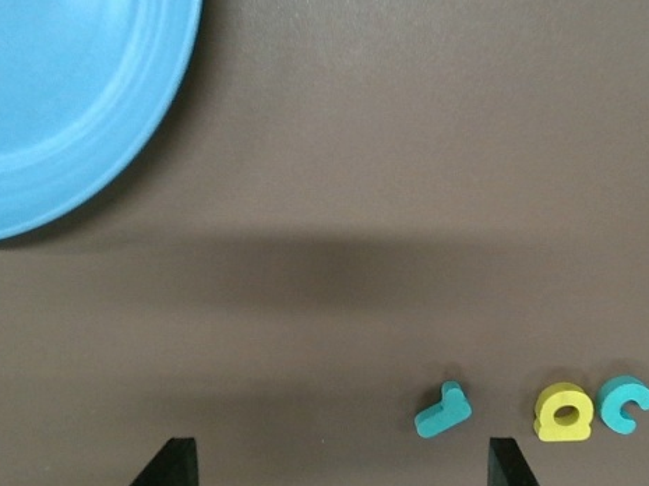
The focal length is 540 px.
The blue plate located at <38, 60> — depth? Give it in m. 0.199 metres
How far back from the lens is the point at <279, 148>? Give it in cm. 21.0 centimetres
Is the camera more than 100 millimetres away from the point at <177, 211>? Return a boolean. true
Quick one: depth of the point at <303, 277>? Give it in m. 0.221 metres
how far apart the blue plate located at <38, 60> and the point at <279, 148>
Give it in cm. 8.8 centimetres
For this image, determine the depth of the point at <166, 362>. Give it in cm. 23.1 centimetres
